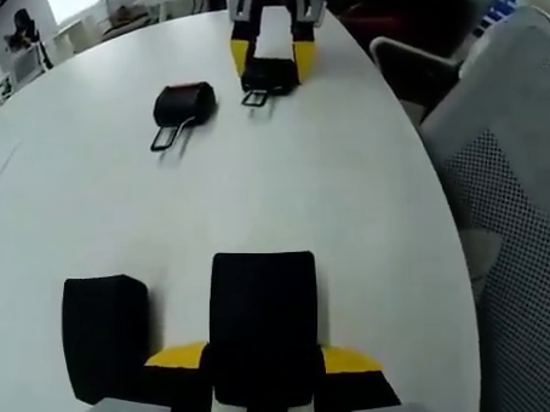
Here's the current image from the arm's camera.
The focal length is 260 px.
From this vantage point, how far off is pixel (165, 210) in centimeters? Round it.
17
What's the range from the camera to pixel (50, 228) in centimeters? Round it.
16
From the camera's point of view, is pixel (245, 293) or pixel (278, 132) farther away?
pixel (278, 132)
By what amount is pixel (80, 46) deeper than pixel (175, 344) in centimeters? Round it.
195
Report the point-to-point distance between pixel (245, 293) and pixel (165, 210). Measure in centimeters. Round it.
10
Any idea how far pixel (338, 132) is from pixel (80, 46) in centimeters? Round it.
368
Tell me the distance from the camera to pixel (338, 132). Measure in centimeters. Round it.
21
